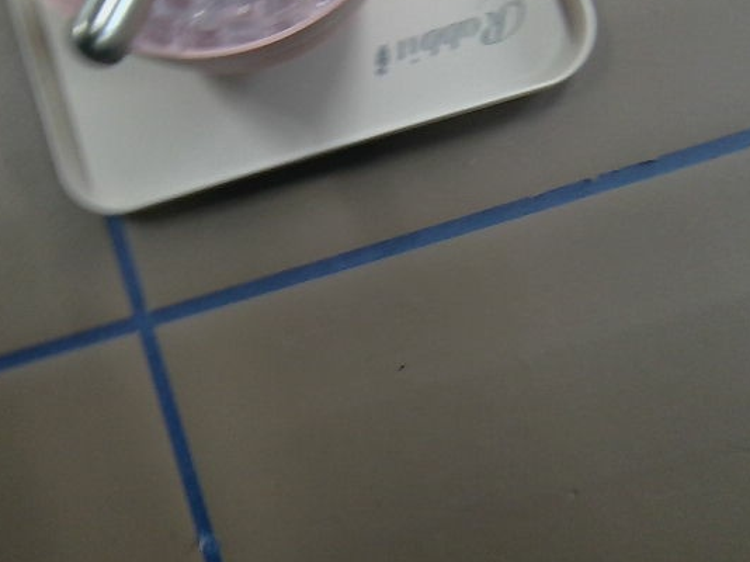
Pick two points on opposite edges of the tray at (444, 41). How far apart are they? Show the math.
Physical size ≈ 28.4 cm
Edges: (34, 90), (537, 90)
Size in pixels = 537 - 34 = 503 px
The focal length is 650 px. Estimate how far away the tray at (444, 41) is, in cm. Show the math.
Depth = focal length * physical size / size in pixels = 650 * 28.4 / 503 = 36.7 cm
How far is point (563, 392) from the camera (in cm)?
35.9
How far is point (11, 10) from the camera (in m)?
0.38
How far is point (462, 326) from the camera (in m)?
0.36
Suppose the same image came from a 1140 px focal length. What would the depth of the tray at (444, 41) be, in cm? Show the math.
Depth = focal length * physical size / size in pixels = 1140 * 28.4 / 503 = 64.4 cm
